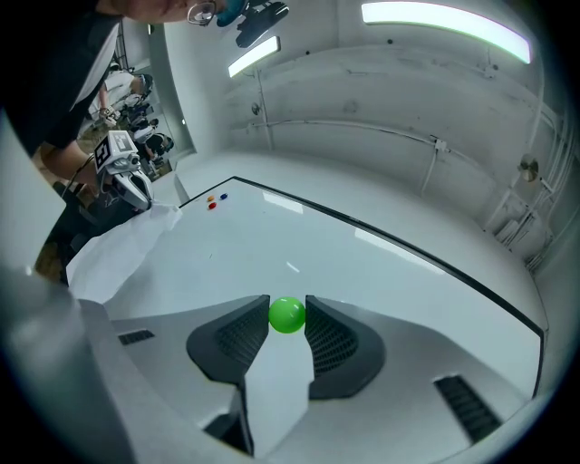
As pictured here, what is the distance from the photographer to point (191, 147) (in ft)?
9.442

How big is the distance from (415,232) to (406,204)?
0.318 meters

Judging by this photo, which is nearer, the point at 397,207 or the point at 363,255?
the point at 363,255

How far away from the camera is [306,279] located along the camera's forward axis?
203 millimetres

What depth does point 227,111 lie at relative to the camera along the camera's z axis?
2.503 m

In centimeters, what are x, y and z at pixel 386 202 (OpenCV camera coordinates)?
(76.1, -22.7, 94.3)

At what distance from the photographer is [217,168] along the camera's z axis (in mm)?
1948

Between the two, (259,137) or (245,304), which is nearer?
(245,304)

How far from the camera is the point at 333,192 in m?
1.092

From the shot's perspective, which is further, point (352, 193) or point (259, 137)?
point (259, 137)

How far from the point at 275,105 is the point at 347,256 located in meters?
2.535

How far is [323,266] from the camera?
0.214 m

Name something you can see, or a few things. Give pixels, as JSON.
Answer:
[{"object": "paper", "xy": [117, 249]}]

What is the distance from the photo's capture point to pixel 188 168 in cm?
246.5

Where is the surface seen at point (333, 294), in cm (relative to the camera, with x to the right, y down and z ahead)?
(6.1, 9.0, 18.0)

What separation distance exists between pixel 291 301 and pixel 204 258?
24.7cm

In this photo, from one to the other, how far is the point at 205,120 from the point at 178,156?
1.152m

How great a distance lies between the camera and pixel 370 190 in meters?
1.067
